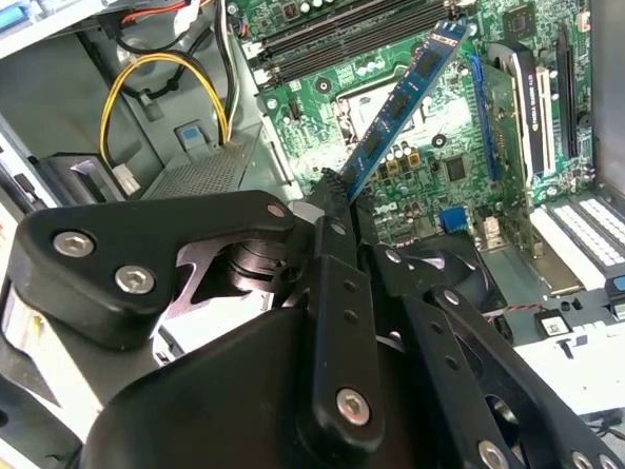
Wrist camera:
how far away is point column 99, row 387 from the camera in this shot around 66 millimetres
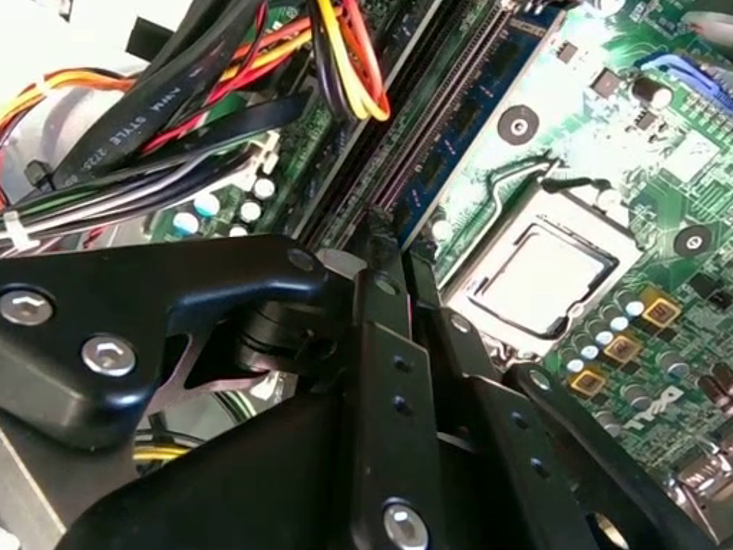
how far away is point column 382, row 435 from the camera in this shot around 74 millimetres
